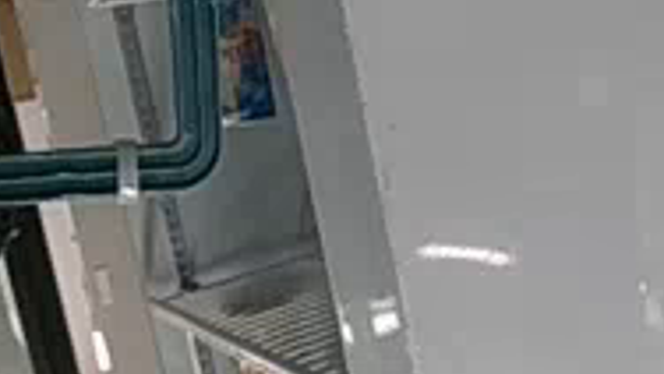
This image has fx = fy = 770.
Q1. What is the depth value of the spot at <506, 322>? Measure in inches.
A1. It's 10.2in away.

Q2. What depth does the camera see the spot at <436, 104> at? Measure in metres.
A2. 0.244m.

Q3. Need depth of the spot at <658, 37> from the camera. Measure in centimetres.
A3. About 29.0cm.

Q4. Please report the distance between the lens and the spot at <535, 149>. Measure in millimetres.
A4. 264mm, roughly.

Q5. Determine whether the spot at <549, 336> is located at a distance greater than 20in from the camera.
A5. nope

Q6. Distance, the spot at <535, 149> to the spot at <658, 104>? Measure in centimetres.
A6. I'd say 6.0cm.

